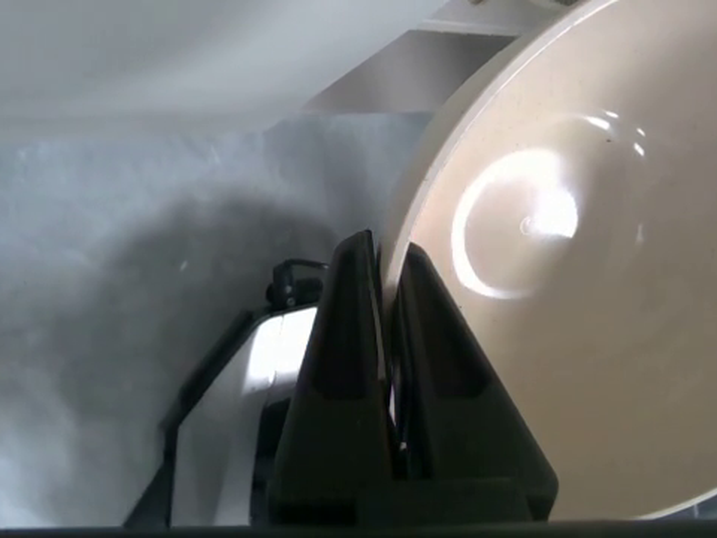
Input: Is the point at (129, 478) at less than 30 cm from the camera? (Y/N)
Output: N
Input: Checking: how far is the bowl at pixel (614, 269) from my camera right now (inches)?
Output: about 7.2 in
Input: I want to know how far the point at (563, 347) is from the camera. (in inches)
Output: about 7.2 in
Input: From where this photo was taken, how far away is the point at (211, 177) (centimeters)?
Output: about 71.8 cm
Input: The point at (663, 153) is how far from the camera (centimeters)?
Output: about 16.1 cm
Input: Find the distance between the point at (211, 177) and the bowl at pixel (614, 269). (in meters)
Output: about 0.637 m
